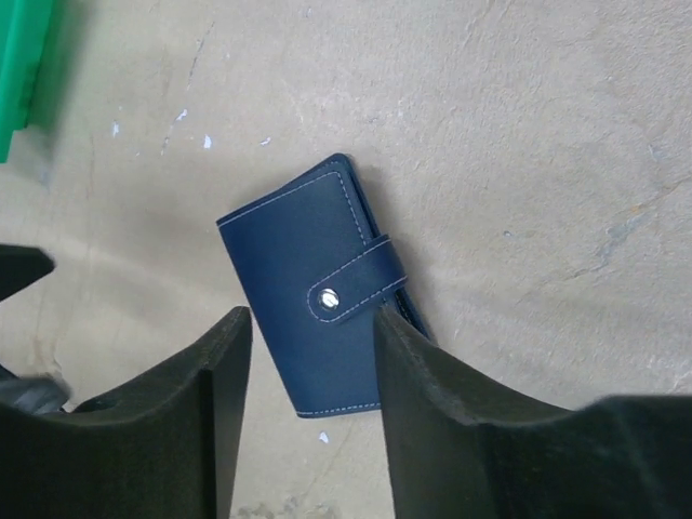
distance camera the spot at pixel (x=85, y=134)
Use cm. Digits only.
27.9
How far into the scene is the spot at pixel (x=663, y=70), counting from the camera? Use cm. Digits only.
15.4
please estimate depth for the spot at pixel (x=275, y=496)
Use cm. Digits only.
26.7
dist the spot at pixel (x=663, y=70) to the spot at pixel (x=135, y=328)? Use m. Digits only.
0.293
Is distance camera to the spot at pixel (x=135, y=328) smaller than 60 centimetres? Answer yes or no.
yes
